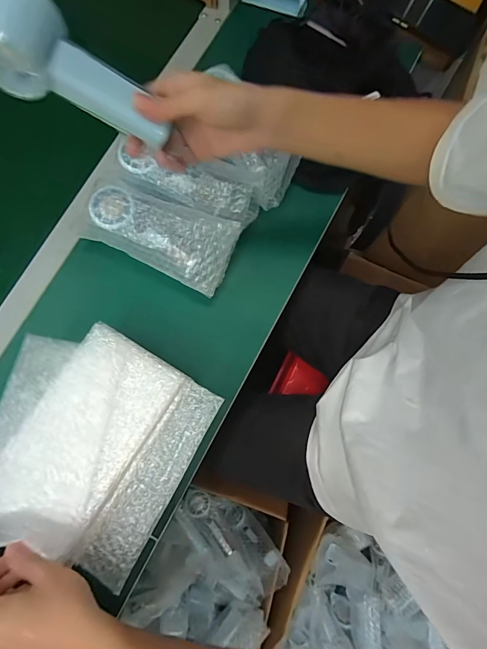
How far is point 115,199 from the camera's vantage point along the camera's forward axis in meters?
0.434

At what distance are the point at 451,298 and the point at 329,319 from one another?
0.730 feet

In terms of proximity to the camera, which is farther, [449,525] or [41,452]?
[41,452]

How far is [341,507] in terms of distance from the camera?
1.636 ft

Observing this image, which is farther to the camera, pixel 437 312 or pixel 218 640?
pixel 218 640

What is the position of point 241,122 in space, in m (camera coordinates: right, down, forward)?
(-0.003, -0.184, 0.326)

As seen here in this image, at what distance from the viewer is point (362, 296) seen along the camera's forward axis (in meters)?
0.583

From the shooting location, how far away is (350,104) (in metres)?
0.334

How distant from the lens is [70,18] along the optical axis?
659 mm

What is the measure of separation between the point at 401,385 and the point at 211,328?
0.252 metres

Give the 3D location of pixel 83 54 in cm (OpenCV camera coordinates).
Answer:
(-13.1, -22.1, 28.8)

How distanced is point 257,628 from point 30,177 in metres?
1.020

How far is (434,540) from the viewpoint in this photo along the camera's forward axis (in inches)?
11.47

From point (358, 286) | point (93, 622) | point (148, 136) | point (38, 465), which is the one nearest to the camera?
point (93, 622)

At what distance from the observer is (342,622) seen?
778 mm

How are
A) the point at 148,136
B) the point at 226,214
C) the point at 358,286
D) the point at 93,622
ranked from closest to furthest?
the point at 93,622 → the point at 148,136 → the point at 226,214 → the point at 358,286

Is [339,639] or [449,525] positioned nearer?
[449,525]

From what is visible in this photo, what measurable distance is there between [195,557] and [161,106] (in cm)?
78.8

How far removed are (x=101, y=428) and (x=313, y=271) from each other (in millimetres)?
388

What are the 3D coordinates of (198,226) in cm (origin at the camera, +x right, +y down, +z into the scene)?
(-5.5, -11.8, 42.7)

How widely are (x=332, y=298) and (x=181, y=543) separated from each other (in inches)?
22.71

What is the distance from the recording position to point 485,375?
0.275m

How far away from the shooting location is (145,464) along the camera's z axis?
0.385 metres
